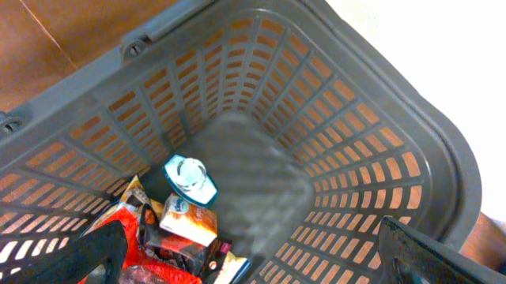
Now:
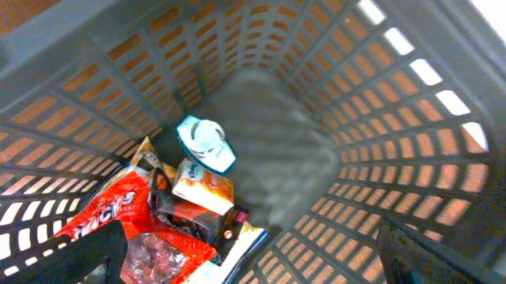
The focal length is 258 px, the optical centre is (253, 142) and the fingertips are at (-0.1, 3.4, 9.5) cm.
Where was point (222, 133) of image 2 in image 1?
[203, 169]
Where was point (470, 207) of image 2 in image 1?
[413, 221]
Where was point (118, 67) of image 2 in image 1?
[116, 117]
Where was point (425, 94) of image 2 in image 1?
[370, 130]
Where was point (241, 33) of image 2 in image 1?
[220, 83]
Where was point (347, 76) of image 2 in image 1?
[311, 117]
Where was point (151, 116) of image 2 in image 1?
[140, 156]
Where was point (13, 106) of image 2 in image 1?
[30, 153]
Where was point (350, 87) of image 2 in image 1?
[314, 126]
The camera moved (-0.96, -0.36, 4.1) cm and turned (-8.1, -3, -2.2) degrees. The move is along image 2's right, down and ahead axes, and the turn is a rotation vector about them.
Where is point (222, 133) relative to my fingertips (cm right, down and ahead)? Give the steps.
Same point in image 1: (203, 169)
Lens distortion: small
With the camera's turn undone = (203, 169) rotated by (8.1, 3, 2.2) degrees = (217, 131)
Parallax in x = 217 - 222 = -5 px, too small to triangulate
Depth: about 22.0 cm
Right of the camera = (x - centre x) * depth / focal length = (222 - 253) * 22.0 / 258 = -2.6 cm
Down from the camera = (y - centre y) * depth / focal length = (133 - 142) * 22.0 / 258 = -0.8 cm
Offset = (right, down, depth) - fingertips = (-2.6, -0.8, 22.0) - (-0.1, 3.4, 9.5) = (-2.5, -4.2, 12.5) cm
Would the fingertips close on that exact spot? no
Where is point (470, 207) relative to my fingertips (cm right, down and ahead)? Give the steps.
Same point in image 1: (413, 221)
Lens distortion: small
With the camera's turn undone = (413, 221) rotated by (8.1, 3, 2.2) degrees = (424, 191)
Parallax in x = 424 - 470 = -46 px
Pixels from centre = 424 - 253 = 171 px
Depth = (focal length * move right - pixels from centre * move ahead) / parallax = (258 * (-0.96) - 171 * 4.1) / (-46) = (-247.68 - 701.1) / (-46) = -948.78 / (-46) = 20.6 cm
Right of the camera: about 17.6 cm
Down from the camera: about 5.3 cm
Offset = (right, down, depth) - fingertips = (17.6, 5.3, 20.6) - (-0.1, 3.4, 9.5) = (17.7, 1.9, 11.1) cm
Would the fingertips close on that exact spot? no
